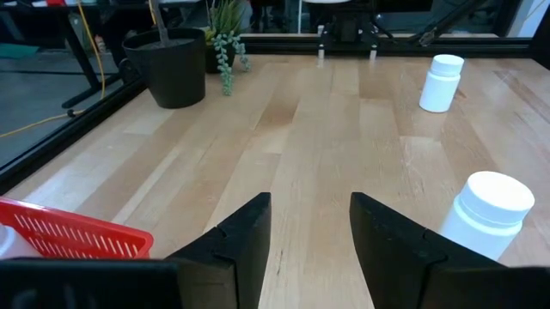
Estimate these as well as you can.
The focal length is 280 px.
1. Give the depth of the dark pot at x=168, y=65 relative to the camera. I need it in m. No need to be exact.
0.38 m from the camera.
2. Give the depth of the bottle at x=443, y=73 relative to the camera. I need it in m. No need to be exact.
0.35 m from the camera.
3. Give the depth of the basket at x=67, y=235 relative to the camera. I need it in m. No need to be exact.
0.20 m from the camera.
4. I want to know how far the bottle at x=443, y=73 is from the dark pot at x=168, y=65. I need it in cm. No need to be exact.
Around 37 cm, point to point.
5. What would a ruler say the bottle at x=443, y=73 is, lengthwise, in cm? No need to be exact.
Around 7 cm long.
